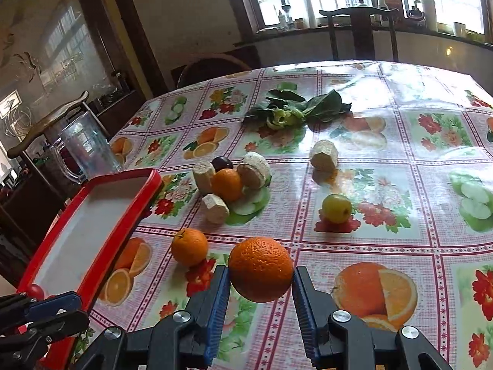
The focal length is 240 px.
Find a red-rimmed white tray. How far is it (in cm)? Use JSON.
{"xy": [76, 256], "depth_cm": 26.7}
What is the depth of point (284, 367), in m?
0.13
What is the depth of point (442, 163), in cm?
20.8
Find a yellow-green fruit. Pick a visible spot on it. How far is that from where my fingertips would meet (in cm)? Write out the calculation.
Where the fingertips would meet: pixel (260, 276), depth ≈ 12.9 cm
Yellow-green fruit: pixel (337, 206), depth ≈ 19.1 cm
Ahead = object depth - fingertip depth = 19.1 - 12.9 = 6.2 cm
Right of the fingertips ≈ 6.5 cm
Down from the fingertips ≈ -4.1 cm
Straight-line distance = sqrt(ahead^2 + right^2 + down^2) = sqrt(6.2^2 + 6.5^2 + (-4.1)^2) = 9.9 cm
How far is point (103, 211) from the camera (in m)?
0.33
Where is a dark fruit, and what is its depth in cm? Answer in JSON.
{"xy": [226, 161], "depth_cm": 28.0}
